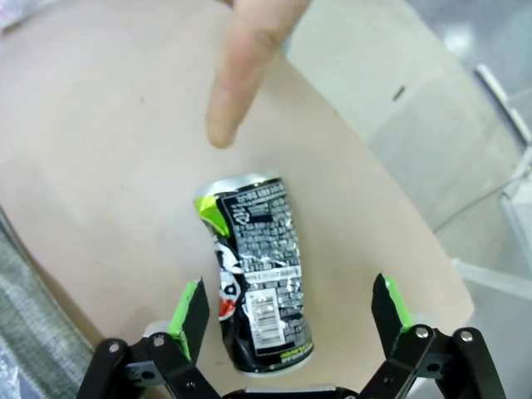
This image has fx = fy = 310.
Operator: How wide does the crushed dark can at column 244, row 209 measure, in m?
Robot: 0.047
